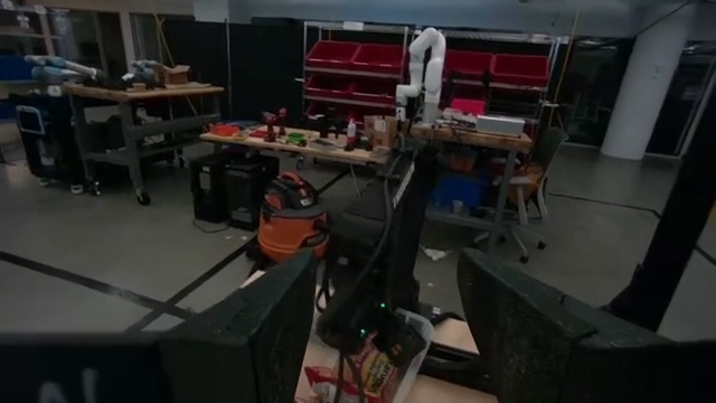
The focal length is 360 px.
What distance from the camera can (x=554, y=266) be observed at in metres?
2.842

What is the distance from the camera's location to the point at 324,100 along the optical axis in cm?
460.7

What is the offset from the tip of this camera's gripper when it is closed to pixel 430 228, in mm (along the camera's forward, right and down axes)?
(3180, 624, 201)

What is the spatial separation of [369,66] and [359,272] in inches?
172.54

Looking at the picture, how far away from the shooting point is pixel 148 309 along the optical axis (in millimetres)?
2093

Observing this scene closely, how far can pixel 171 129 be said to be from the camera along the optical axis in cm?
361.3

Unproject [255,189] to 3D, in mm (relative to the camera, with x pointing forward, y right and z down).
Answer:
(3021, -872, -124)

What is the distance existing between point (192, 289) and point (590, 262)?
304.4 cm

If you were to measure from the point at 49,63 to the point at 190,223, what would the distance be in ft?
6.650

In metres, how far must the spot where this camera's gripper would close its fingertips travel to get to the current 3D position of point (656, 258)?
0.567

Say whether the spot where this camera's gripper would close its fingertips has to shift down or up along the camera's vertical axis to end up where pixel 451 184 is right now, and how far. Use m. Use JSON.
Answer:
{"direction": "up", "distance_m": 0.180}

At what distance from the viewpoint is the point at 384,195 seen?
0.480 meters

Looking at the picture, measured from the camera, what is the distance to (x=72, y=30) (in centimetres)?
484.3

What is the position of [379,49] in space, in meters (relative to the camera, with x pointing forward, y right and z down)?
(4.487, 0.243, -1.923)

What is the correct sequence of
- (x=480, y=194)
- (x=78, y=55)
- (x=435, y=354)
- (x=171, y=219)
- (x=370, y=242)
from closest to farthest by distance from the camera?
(x=370, y=242) → (x=435, y=354) → (x=480, y=194) → (x=171, y=219) → (x=78, y=55)

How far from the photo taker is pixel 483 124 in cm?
248.9

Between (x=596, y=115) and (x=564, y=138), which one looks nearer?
(x=564, y=138)

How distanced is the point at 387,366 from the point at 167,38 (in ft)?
19.367

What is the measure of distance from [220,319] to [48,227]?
376.1 centimetres

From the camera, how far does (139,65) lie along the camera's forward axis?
350.1 centimetres

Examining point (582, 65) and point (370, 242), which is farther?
point (582, 65)

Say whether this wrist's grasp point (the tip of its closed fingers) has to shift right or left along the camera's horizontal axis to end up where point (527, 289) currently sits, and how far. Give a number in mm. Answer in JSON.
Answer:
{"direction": "right", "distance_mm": 26}

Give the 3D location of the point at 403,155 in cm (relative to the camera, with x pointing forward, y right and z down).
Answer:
(54.7, 6.5, -7.5)

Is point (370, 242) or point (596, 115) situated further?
point (596, 115)

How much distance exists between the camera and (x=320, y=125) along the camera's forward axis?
10.961 ft

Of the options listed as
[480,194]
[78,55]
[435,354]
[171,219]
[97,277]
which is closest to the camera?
[435,354]
